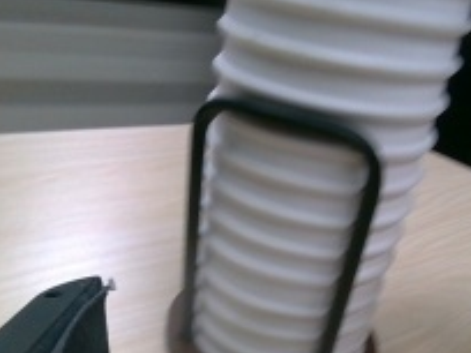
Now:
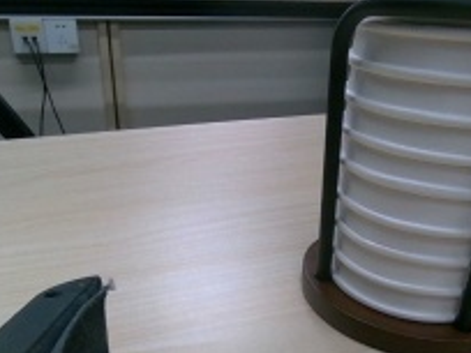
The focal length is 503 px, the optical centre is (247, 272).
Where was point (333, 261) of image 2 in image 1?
[195, 325]
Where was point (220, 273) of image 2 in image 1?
hidden
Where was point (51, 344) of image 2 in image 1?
on the gripper
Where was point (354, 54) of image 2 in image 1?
[212, 138]
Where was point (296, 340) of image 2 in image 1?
out of view
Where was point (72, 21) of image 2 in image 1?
out of view
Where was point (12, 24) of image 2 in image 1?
out of view
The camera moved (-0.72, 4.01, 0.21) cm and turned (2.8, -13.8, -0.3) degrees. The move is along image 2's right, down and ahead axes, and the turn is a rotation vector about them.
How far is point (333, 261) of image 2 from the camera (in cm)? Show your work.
Same point in image 1: (195, 325)
Lens distortion: small
Without the rotation = (195, 325) rotated by (-2.8, 13.8, 0.3) degrees = (317, 350)
Disparity in y = 350 - 261 = 89 px
Pixels from centre = 350 - 272 = 78 px
Depth = (focal length · move down - pixels from centre · move ahead) / disparity = (503 · 4.01 - 78 · 0.21) / 89 = (2017.03 - 16.38) / 89 = 2000.65 / 89 = 22.5 cm
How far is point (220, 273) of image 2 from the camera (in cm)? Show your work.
Same point in image 1: hidden, so can't triangulate
Depth ≈ 25.7 cm
